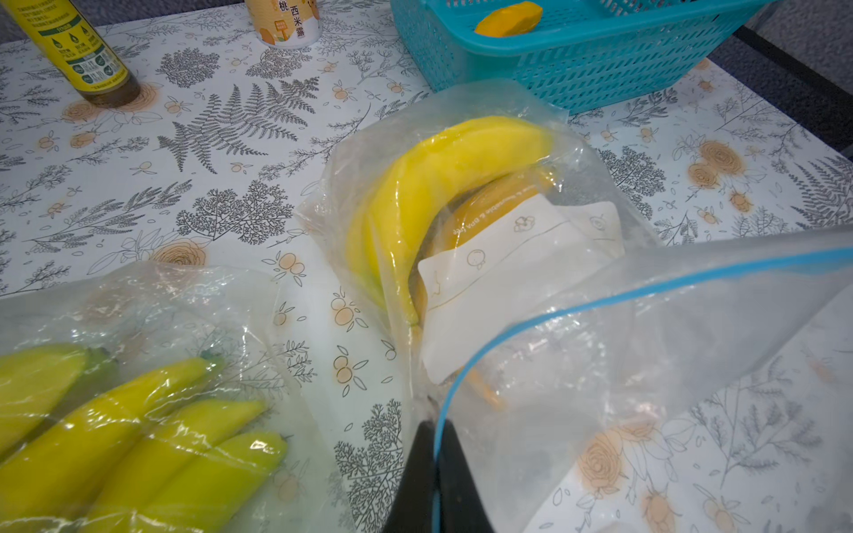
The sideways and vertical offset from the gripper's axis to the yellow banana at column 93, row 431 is 0.141 metres left and 0.027 metres down.
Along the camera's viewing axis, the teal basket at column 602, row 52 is 0.238 metres out.
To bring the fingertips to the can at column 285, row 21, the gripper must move 0.152 metres left, 0.160 metres up and 0.325 metres forward.
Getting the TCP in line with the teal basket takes 0.137 metres right and 0.121 metres up.
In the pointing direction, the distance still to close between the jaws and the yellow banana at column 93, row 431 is 0.020 metres.
